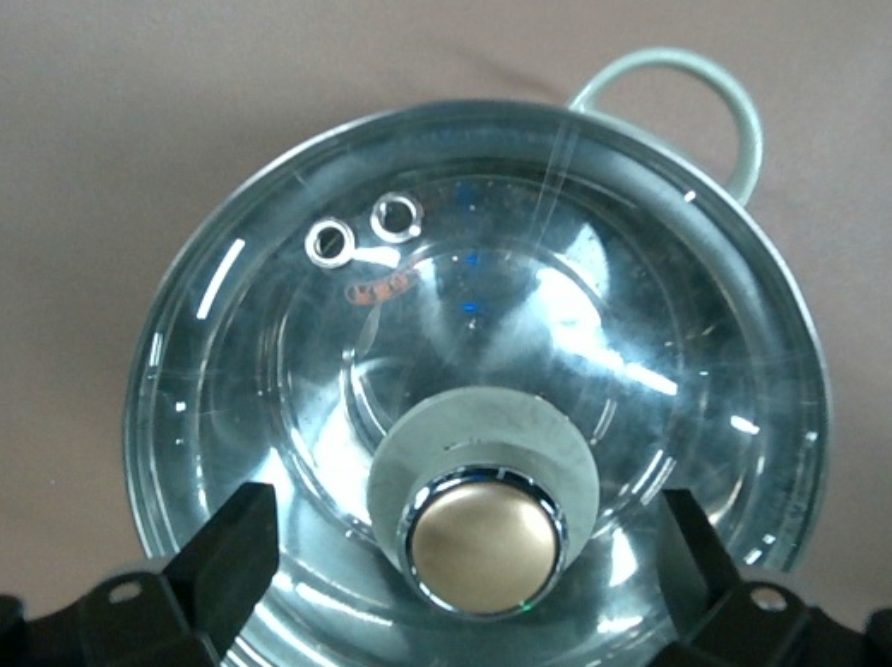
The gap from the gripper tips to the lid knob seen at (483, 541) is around 0.006 metres.
